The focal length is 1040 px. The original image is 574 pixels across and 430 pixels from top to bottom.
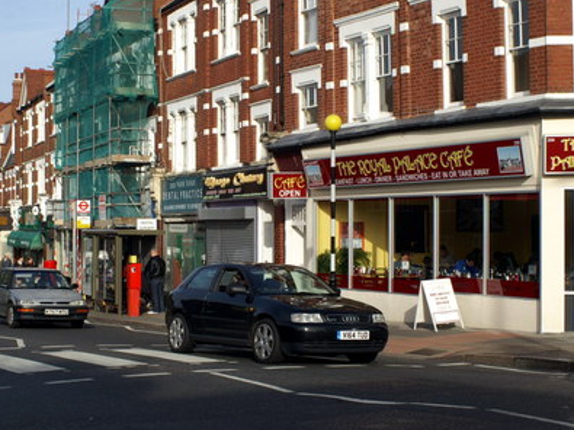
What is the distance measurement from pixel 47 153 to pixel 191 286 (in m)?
45.3

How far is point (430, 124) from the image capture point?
23112 mm

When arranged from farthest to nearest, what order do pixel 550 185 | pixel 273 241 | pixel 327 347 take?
pixel 273 241, pixel 550 185, pixel 327 347

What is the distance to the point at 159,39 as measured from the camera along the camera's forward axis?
40.9 metres

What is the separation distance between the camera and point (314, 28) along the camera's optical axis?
93.9 feet

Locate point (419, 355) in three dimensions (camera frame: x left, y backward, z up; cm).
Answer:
(-222, -1770, -236)

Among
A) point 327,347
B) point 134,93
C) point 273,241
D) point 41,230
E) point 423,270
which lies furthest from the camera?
point 41,230

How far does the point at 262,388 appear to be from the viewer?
1264cm

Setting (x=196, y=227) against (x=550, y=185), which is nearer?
(x=550, y=185)

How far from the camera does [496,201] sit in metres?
21.7

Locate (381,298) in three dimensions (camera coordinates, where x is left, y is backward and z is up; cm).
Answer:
(-228, -2533, -202)

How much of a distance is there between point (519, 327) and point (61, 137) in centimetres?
3618

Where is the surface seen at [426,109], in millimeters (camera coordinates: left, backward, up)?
(-3152, -23766, 2389)

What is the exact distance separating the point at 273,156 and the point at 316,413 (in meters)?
20.2

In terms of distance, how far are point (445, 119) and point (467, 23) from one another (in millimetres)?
2096

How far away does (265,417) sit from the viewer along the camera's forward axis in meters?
10.4

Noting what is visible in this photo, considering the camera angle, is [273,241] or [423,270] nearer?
[423,270]

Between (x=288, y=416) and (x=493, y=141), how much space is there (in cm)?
1215

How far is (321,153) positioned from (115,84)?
1583cm

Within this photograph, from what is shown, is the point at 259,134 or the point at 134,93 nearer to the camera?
the point at 259,134

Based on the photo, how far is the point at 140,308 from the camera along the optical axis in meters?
32.0

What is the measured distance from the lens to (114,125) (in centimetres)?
4368

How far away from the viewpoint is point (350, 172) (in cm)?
2623
